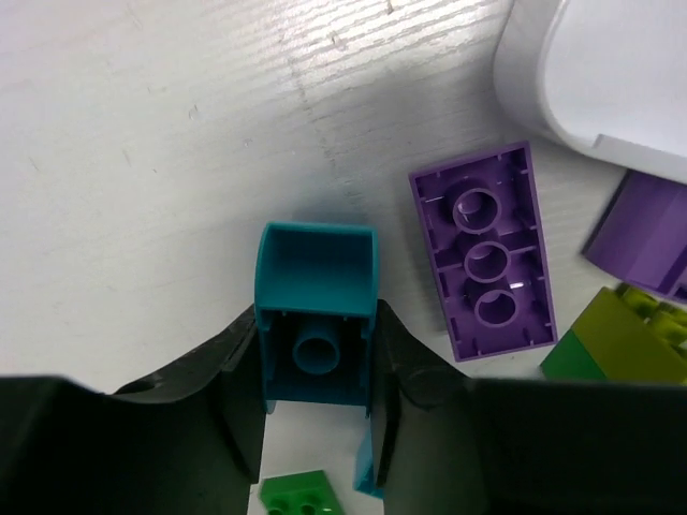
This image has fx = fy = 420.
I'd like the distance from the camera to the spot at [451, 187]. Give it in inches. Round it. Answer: 5
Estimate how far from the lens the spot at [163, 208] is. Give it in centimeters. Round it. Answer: 15
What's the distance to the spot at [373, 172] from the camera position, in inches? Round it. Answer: 5
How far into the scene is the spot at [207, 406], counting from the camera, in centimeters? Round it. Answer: 7
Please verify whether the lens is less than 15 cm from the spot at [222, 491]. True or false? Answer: true
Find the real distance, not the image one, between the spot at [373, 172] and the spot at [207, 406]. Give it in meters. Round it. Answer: 0.09
